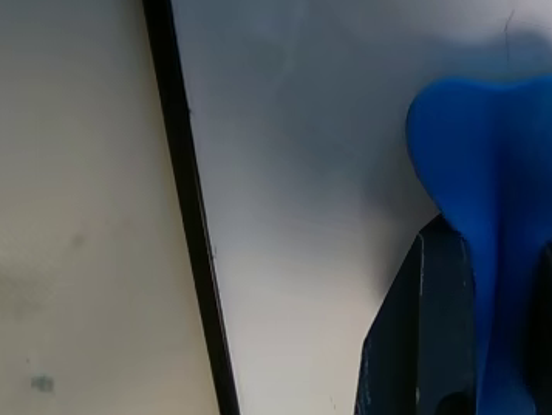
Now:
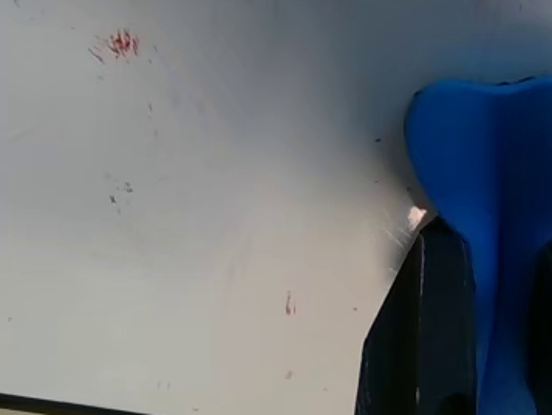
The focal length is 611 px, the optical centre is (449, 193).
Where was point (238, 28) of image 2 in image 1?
hidden
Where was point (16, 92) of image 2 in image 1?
[268, 249]
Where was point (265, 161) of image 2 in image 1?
hidden
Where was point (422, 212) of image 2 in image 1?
out of view
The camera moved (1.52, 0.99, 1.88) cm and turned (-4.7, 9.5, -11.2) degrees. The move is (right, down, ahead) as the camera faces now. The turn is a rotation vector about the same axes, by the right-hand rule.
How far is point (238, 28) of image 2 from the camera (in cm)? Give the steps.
In image 1: hidden, so can't triangulate
Depth ≈ 10.7 cm
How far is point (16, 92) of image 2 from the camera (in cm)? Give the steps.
In image 1: (268, 249)
Lens distortion: too large to triangulate
Depth ≈ 10.8 cm
